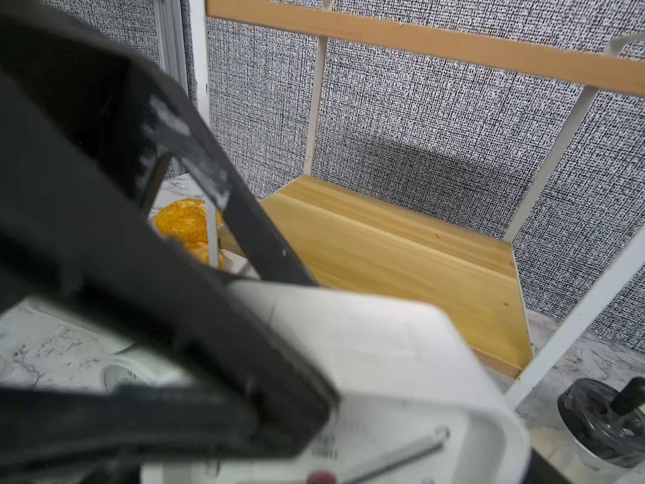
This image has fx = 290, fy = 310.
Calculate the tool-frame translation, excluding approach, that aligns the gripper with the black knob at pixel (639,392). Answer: right by 25.7 centimeters, down by 11.4 centimeters
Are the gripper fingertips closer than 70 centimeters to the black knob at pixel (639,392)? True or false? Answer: true
